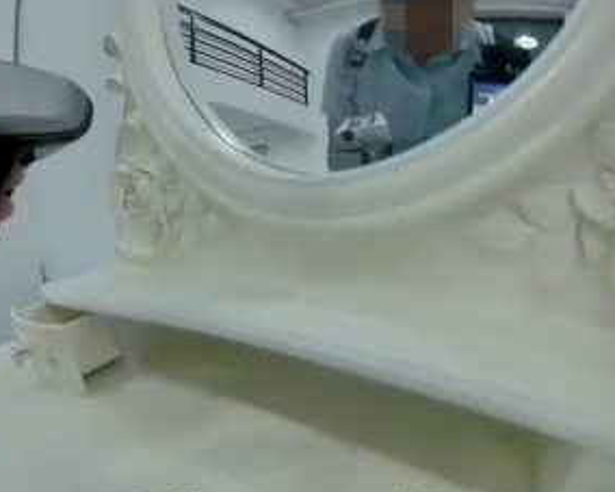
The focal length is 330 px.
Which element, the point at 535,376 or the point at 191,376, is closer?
the point at 535,376

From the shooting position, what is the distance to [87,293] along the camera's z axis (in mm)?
296

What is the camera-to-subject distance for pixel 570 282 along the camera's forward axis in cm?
19.0

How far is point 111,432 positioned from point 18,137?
8.54 inches

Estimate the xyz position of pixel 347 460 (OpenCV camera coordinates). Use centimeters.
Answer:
(2.9, 13.8, 18.2)

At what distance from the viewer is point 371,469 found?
17.3 centimetres

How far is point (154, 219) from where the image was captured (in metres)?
0.380

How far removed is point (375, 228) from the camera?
0.812 ft

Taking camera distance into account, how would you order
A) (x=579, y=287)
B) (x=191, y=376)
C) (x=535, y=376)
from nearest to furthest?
1. (x=535, y=376)
2. (x=579, y=287)
3. (x=191, y=376)

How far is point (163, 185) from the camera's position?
0.371 meters

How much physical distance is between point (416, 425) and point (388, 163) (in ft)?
0.634

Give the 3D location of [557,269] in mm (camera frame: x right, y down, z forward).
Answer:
(168, 7, 194)

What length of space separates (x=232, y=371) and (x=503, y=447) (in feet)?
0.808

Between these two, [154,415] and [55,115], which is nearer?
[55,115]

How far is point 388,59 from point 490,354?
657mm

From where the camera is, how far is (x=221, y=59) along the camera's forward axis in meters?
3.392

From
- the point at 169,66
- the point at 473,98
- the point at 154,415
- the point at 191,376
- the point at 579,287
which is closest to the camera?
the point at 579,287

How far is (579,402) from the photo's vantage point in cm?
9.9

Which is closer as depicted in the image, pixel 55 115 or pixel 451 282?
pixel 55 115

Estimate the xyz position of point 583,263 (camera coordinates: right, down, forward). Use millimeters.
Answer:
(181, 1, 184)

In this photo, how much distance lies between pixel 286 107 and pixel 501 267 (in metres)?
4.227

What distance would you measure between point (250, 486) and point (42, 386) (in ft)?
0.906

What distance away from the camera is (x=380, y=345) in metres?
0.159
